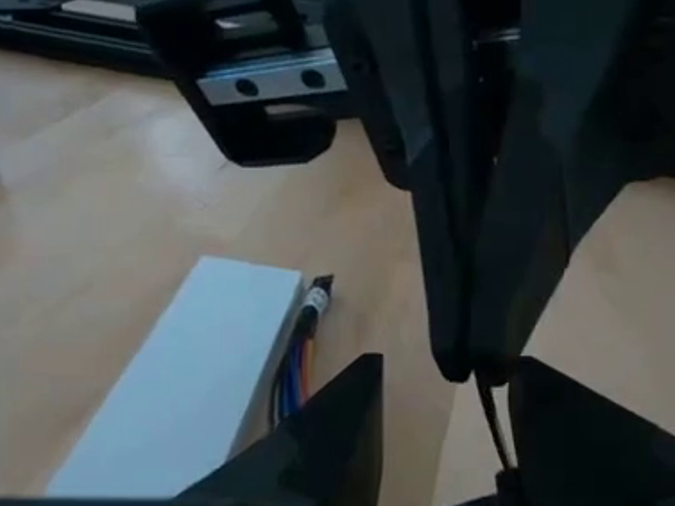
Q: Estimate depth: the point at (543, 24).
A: 10.5 cm.
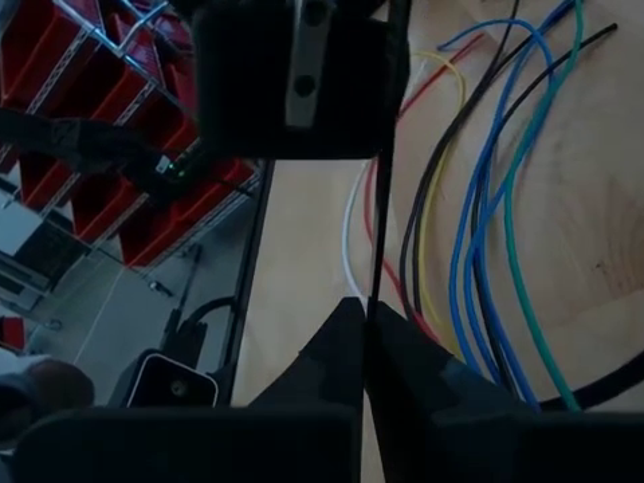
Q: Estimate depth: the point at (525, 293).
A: 15.0 cm.
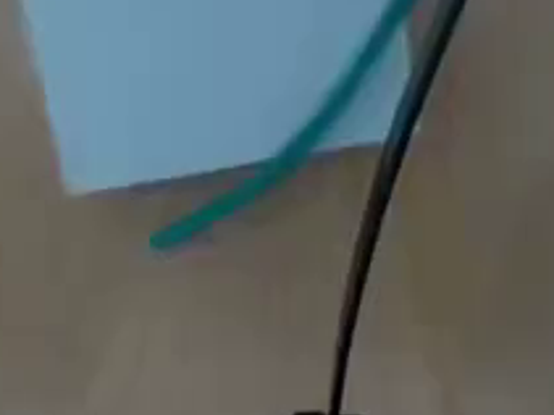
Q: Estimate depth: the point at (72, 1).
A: 11.9 cm.
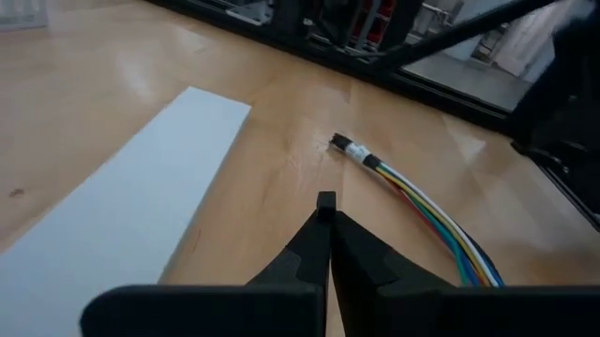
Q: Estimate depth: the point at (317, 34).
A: 43.7 cm.
